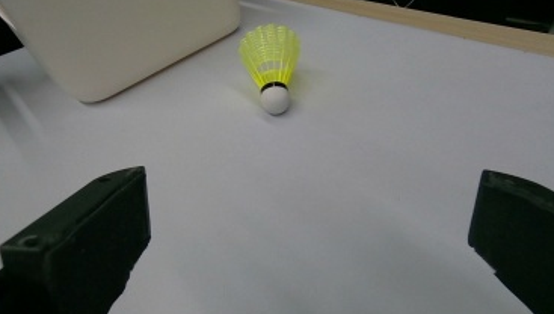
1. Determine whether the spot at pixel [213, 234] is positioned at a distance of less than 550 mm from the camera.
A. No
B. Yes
B
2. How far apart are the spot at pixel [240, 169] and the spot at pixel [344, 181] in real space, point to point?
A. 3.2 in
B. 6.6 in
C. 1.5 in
A
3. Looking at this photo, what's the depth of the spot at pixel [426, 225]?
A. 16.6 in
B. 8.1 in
B
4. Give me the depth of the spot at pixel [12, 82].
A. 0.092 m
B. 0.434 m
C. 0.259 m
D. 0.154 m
B
